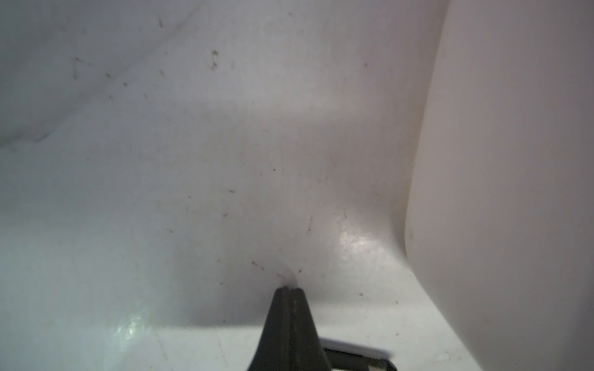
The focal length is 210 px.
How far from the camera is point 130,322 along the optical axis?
9.5 centimetres

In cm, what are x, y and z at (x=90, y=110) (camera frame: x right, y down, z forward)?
(-7.2, -2.4, 7.4)

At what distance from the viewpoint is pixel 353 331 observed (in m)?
0.10

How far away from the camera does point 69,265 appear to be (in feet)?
0.28

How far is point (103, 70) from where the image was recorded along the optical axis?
71mm

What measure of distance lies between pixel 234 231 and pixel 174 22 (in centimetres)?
7.3

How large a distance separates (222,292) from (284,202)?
0.05 m

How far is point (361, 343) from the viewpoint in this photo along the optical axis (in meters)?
0.10

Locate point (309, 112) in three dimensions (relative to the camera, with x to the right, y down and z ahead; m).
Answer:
(0.006, -0.024, 0.077)

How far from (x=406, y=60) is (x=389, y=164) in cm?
3.6

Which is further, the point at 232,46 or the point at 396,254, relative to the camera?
the point at 396,254

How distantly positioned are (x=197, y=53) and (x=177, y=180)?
0.04 m

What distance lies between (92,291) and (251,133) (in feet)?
0.31

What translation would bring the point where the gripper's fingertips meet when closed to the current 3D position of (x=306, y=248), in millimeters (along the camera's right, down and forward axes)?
(5, -24, -4)

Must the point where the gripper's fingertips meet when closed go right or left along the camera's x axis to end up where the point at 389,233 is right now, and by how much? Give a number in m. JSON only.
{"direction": "right", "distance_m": 0.042}

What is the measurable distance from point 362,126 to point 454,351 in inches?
4.82

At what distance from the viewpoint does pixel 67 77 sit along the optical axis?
0.233 feet

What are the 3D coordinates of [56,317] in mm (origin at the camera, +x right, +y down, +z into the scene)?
(-105, 56, 92)

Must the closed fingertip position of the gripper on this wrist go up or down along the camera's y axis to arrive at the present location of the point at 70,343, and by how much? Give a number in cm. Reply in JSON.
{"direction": "down", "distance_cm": 1.9}

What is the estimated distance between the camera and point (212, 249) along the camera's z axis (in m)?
0.09

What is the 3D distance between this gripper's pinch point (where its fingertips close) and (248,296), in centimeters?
2.1

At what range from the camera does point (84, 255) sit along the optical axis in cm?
8.6

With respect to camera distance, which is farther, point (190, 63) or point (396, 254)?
point (396, 254)

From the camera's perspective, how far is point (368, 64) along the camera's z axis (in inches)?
2.92
